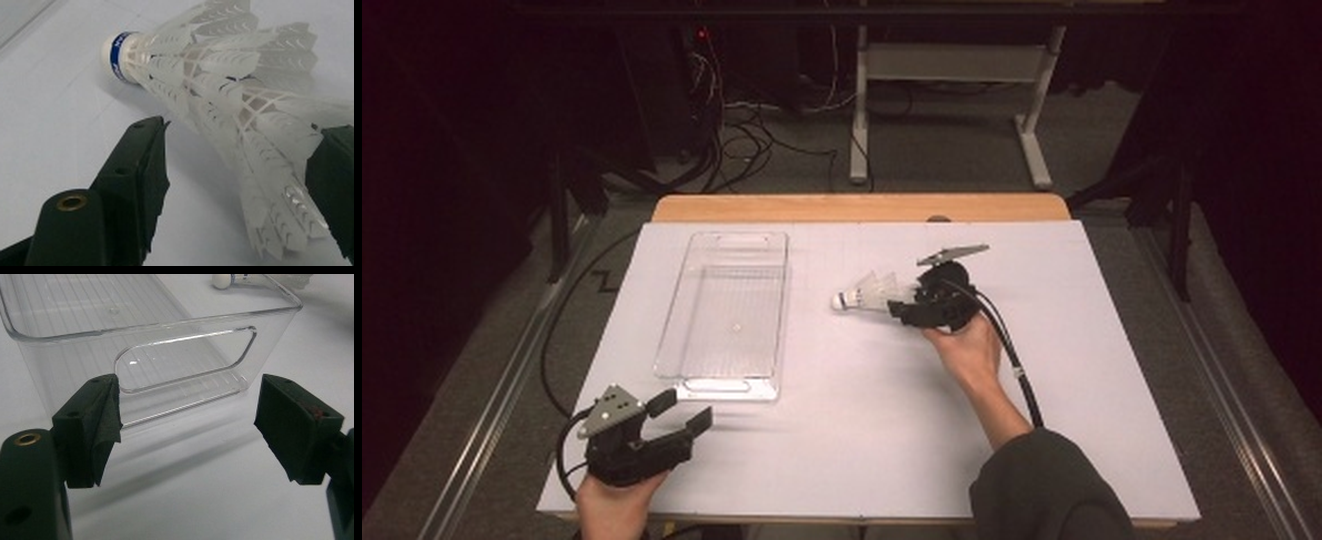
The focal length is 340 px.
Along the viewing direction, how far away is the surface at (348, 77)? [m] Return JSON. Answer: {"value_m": 0.164}
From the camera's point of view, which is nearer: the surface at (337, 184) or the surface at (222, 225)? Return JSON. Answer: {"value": "surface at (337, 184)"}
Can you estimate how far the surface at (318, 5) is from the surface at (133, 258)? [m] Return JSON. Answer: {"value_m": 0.178}
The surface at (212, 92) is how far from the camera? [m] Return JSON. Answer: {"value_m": 0.112}
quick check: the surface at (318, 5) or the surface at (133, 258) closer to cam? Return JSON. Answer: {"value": "surface at (133, 258)"}
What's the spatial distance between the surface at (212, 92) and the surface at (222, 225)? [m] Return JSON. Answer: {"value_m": 0.062}
